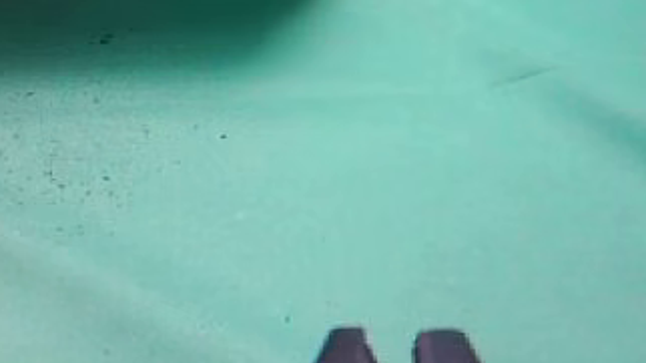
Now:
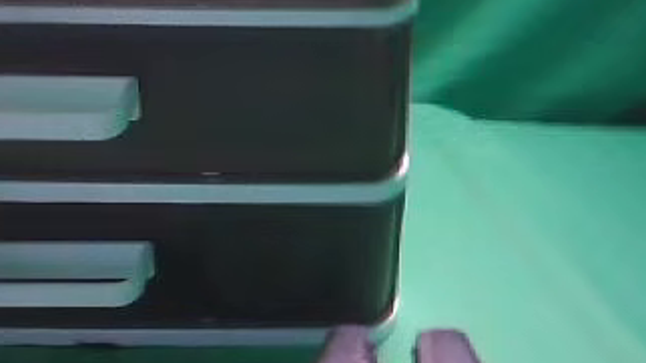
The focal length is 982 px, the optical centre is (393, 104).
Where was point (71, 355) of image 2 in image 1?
out of view
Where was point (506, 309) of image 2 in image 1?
out of view
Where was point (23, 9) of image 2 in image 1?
out of view
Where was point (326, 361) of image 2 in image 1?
on the gripper
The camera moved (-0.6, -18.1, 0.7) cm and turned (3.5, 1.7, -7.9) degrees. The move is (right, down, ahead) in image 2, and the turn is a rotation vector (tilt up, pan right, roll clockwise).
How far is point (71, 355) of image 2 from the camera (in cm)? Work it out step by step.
Same point in image 1: out of view, so can't triangulate
Depth by eye ~ 48.9 cm
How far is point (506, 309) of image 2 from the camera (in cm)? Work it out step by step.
Same point in image 1: out of view, so can't triangulate
Depth by eye ~ 54.8 cm
